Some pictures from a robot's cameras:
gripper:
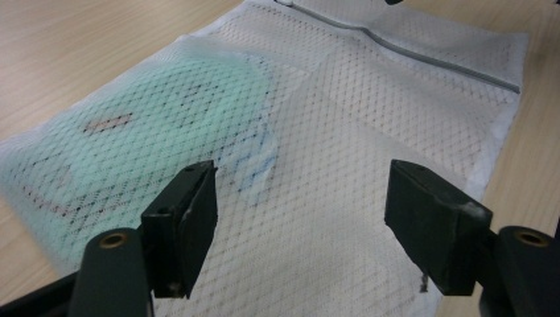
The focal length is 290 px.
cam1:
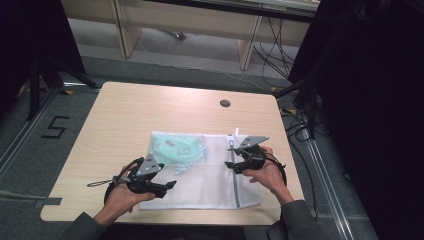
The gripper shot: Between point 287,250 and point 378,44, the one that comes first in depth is point 287,250.
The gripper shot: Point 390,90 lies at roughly 244 mm from the camera.
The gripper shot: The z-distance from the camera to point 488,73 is 255 mm.
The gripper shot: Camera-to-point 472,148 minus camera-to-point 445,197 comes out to 138 mm.
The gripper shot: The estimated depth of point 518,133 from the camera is 223 mm.
